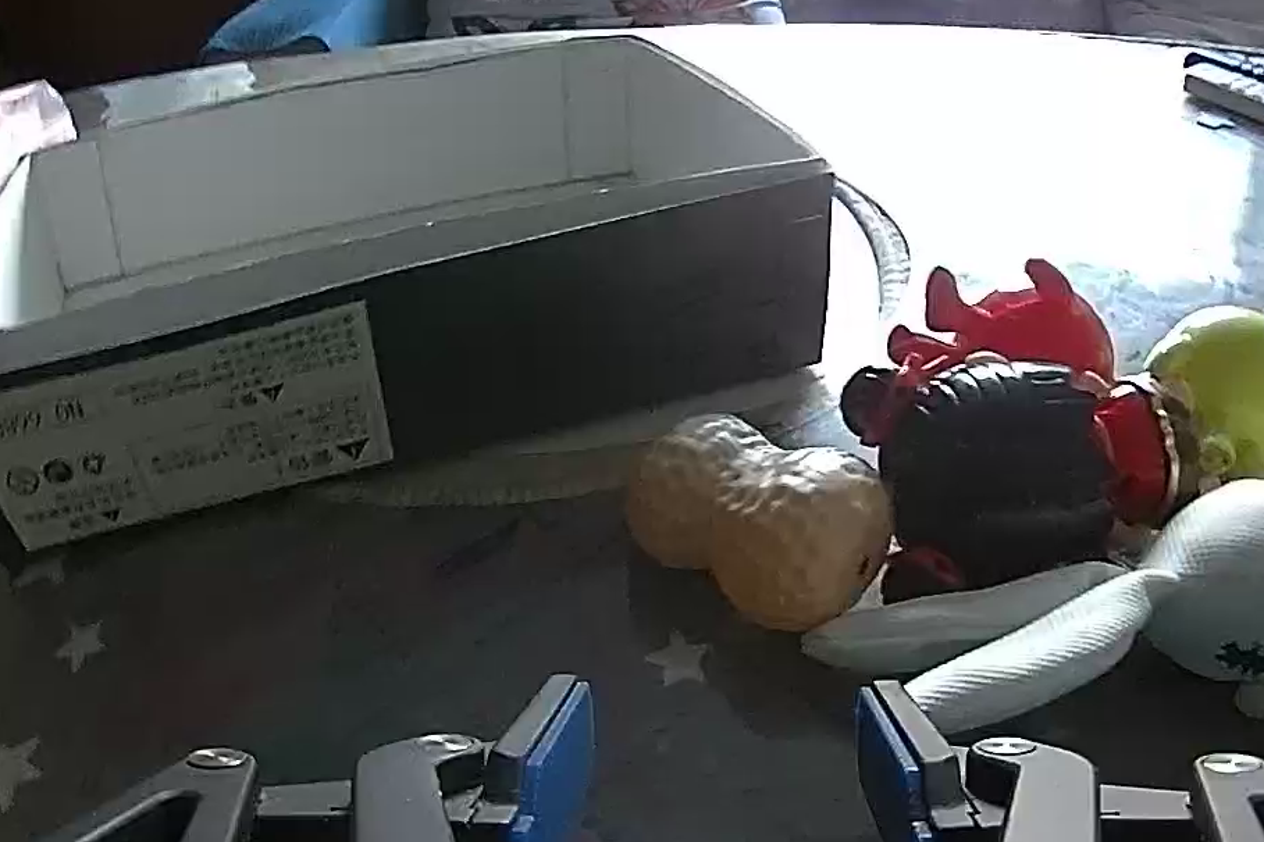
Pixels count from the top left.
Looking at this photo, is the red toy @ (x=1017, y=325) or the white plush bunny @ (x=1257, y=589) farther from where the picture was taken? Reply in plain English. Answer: As for the red toy @ (x=1017, y=325) and the white plush bunny @ (x=1257, y=589), the farther away is the red toy.
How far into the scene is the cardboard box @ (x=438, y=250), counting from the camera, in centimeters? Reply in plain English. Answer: From the lens, the cardboard box @ (x=438, y=250) is about 25.6 centimeters away.
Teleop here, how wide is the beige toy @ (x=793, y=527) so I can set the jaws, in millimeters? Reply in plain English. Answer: The true width of the beige toy @ (x=793, y=527) is 36 millimeters.
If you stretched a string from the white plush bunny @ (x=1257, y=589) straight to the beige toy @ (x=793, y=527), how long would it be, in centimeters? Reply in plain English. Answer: Taking depth into account, the white plush bunny @ (x=1257, y=589) and the beige toy @ (x=793, y=527) are 10.5 centimeters apart.
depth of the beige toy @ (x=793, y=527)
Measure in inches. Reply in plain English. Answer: From where the picture was taken, the beige toy @ (x=793, y=527) is about 8.8 inches away.
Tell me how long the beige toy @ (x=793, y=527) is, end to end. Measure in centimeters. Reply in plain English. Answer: Measured along its longest side, the beige toy @ (x=793, y=527) is about 6.2 centimeters.
